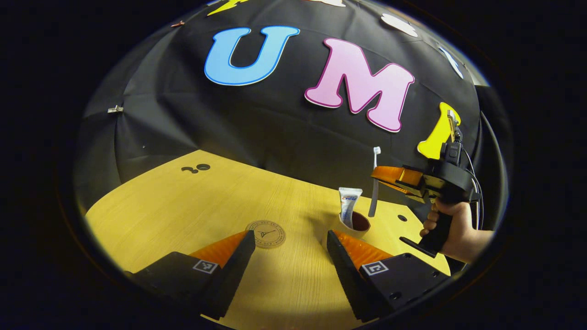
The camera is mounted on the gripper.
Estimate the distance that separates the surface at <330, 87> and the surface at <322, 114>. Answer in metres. 0.107 metres
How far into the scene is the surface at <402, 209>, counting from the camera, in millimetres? 543 millimetres
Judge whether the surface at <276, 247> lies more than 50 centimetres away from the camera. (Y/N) N
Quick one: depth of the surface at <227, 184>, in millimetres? 428 millimetres
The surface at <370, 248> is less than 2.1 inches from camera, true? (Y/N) N
